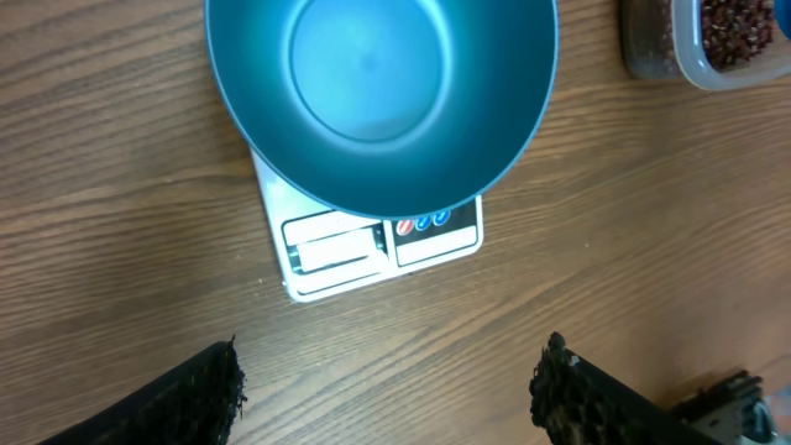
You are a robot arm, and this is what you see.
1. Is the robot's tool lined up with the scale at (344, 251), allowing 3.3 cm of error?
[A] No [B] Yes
A
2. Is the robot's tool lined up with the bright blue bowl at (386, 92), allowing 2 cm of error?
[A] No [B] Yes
A
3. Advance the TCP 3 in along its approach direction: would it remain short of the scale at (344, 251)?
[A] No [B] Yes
B
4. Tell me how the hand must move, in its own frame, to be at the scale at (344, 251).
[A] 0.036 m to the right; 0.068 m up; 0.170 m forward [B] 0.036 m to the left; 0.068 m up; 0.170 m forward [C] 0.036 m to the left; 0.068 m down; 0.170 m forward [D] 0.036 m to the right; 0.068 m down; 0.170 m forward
C
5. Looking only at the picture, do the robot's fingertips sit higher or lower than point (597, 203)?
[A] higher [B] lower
B
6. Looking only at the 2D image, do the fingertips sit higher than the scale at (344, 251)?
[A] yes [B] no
B
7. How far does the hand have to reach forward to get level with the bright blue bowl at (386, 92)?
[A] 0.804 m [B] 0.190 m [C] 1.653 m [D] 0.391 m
B
